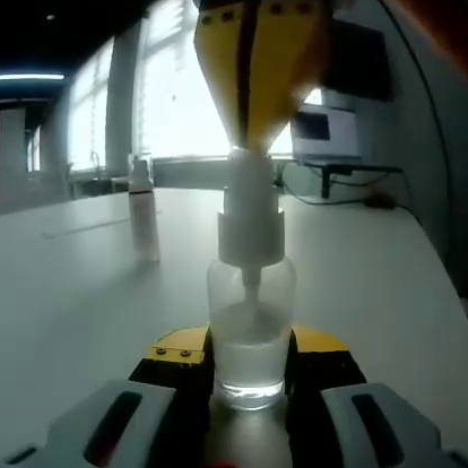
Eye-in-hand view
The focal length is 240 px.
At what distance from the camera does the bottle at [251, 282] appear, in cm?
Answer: 7.6
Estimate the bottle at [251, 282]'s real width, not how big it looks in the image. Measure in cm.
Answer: 3.1
